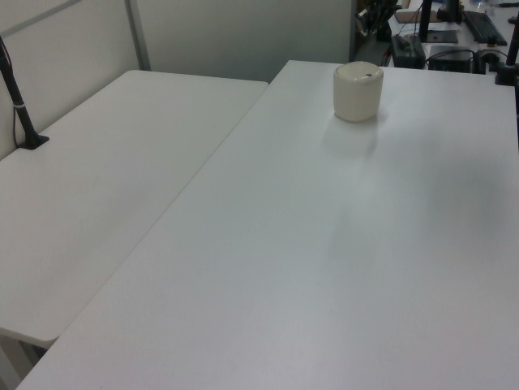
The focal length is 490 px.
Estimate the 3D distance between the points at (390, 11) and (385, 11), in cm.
4.3
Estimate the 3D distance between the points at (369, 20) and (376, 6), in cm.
5.2
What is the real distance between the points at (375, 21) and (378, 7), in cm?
3.6
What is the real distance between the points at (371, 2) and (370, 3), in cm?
0.3
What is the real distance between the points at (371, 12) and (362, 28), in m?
0.04
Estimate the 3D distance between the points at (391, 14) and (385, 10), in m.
0.05
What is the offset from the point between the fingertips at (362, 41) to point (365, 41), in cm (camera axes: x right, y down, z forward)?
0.3, 0.5, -1.5
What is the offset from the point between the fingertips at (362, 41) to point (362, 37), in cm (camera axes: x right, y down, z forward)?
-0.6, -0.4, -2.1
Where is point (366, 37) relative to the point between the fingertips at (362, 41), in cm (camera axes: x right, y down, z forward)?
0.5, -0.3, -2.5
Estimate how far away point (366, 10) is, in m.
1.20
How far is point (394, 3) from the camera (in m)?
1.18
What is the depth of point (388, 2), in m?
1.17
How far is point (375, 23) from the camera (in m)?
1.24
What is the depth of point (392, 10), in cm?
124.9
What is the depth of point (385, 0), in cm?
116.4
